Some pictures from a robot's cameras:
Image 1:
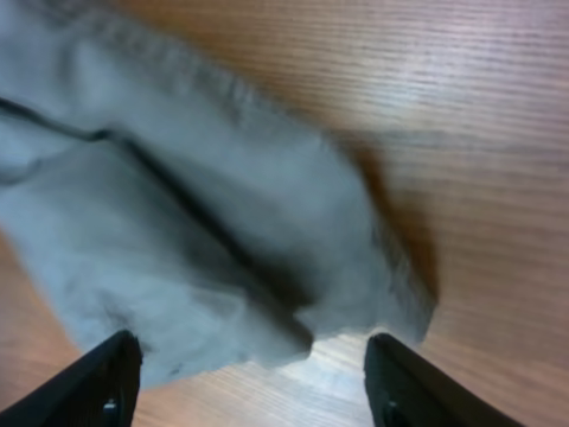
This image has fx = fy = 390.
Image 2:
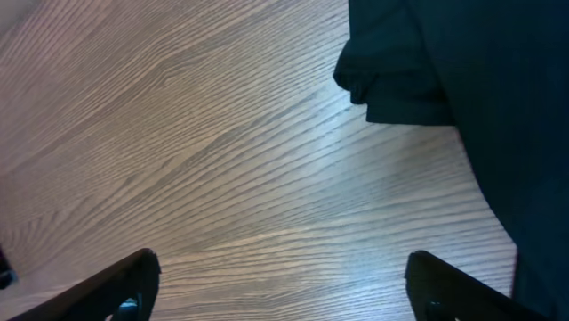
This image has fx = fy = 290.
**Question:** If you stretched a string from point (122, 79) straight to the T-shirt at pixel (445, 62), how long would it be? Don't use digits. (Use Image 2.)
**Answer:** thirteen inches

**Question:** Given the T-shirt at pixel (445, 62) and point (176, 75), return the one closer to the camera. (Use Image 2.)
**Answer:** the T-shirt at pixel (445, 62)

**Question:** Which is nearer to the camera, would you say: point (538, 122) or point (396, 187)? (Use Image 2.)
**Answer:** point (538, 122)

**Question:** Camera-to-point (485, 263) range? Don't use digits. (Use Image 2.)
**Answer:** ten inches

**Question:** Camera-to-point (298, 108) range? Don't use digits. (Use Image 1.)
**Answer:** ten inches

